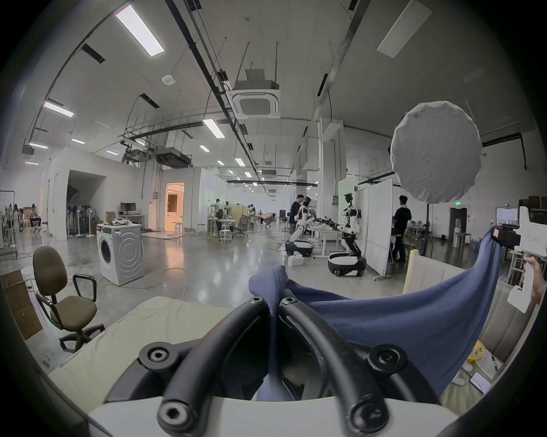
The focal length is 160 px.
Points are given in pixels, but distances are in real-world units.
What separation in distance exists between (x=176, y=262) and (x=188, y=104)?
5506 millimetres

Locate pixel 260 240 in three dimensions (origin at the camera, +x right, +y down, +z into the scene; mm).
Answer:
(-501, 781, 5968)

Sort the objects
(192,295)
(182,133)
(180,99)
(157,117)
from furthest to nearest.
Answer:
(182,133), (157,117), (180,99), (192,295)

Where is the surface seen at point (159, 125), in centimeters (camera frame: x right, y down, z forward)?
(-511.4, -420.7, 531.6)

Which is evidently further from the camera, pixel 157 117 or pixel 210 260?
pixel 157 117

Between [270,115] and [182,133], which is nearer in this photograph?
[270,115]

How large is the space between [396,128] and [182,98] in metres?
6.461

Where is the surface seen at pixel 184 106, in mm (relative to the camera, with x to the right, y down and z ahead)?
(-3360, -4276, 4544)

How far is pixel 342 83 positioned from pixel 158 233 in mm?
8415

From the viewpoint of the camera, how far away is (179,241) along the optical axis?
4899 millimetres

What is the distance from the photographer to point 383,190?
2522 millimetres

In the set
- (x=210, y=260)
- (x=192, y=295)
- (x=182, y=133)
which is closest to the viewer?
(x=192, y=295)

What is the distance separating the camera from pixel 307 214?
3.970 metres

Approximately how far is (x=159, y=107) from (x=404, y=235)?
9.393m

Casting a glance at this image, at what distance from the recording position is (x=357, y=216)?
2.580 m

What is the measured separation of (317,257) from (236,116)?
12.694 ft

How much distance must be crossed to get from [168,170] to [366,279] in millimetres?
8169

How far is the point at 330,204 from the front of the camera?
5532 mm

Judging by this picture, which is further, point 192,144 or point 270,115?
point 192,144

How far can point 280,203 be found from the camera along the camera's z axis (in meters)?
7.423

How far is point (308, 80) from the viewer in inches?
143.14

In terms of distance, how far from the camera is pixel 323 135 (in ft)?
14.140

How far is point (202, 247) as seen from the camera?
4543 millimetres
